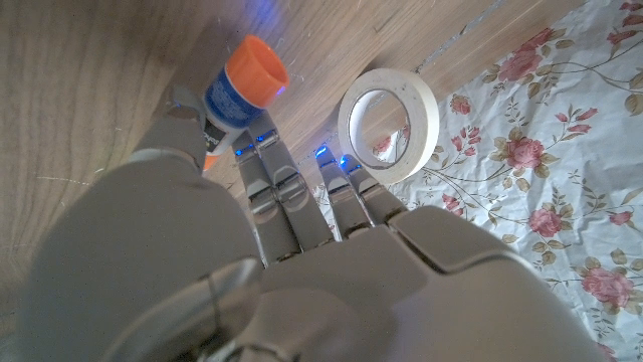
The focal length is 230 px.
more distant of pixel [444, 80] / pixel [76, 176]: pixel [444, 80]
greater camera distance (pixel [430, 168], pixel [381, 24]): pixel [430, 168]
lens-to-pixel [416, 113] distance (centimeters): 21
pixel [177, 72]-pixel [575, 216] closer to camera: pixel [177, 72]
